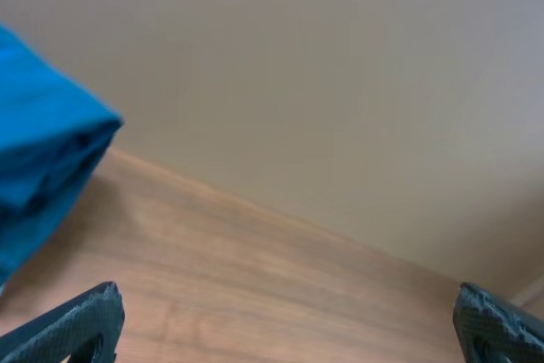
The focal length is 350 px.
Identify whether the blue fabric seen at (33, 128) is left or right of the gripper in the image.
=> Pretty sure it's left.
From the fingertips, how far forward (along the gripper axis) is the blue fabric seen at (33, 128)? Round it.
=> 22 cm forward.
